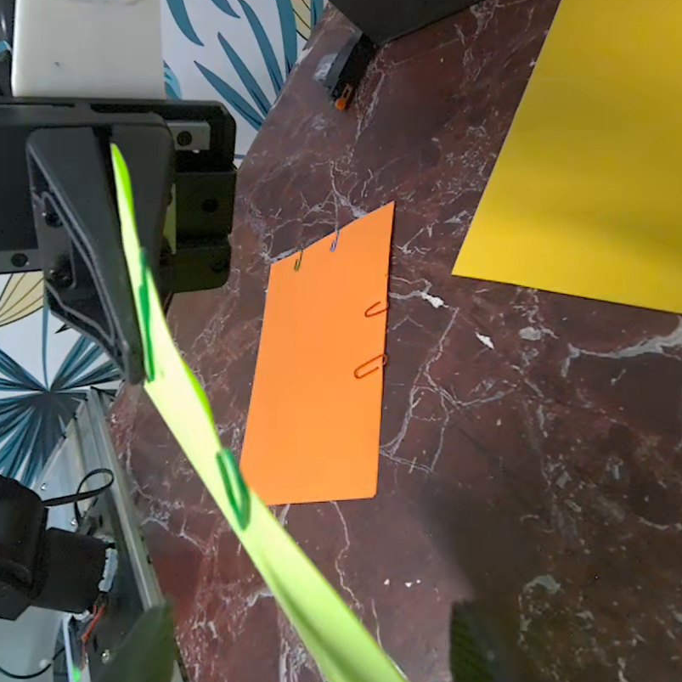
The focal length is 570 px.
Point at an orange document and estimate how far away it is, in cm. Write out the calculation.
Location: (318, 377)
Edges: (306, 503), (323, 237)
Apparent size = √((323 - 306)² + (503 - 237)²) = 267 px
Actual size ≈ 20.8 cm
Depth = focal length · actual size / apparent size = 570 · 20.8 / 267 = 44.4 cm
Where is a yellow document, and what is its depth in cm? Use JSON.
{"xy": [645, 132], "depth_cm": 30.3}
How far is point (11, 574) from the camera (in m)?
0.459
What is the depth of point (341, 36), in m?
0.642
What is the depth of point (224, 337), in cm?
57.1
